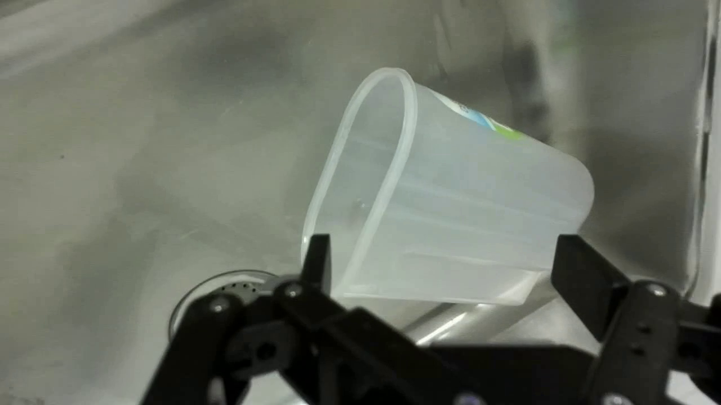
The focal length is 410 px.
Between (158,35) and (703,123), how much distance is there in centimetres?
36.6

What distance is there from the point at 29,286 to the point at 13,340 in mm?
49

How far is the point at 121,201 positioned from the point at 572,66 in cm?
36.0

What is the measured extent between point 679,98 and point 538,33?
0.364 feet

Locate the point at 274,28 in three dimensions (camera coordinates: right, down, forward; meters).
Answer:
(-0.060, -0.119, 0.278)

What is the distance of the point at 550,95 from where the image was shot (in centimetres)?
35.8

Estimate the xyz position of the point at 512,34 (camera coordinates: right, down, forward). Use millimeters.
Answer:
(120, -138, 335)

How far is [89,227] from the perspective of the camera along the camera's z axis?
289 millimetres

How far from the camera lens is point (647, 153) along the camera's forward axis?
334 millimetres

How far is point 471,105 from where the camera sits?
35.1cm

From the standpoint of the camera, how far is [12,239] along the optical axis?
276 mm

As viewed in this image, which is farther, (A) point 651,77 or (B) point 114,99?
(A) point 651,77

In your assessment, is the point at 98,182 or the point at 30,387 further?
the point at 30,387

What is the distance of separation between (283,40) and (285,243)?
160 mm

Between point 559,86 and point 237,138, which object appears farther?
point 559,86

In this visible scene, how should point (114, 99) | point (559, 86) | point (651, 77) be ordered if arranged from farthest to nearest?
point (559, 86) > point (651, 77) > point (114, 99)

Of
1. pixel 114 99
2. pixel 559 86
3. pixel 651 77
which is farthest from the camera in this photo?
pixel 559 86

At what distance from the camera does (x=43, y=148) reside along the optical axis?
26.1 cm

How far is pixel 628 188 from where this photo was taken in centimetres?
36.5

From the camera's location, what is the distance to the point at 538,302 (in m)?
0.424

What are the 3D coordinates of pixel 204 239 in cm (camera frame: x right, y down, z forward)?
(-12.5, 2.8, 32.3)

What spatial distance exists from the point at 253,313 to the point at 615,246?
40.7cm

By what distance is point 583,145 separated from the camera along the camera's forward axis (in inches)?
14.76
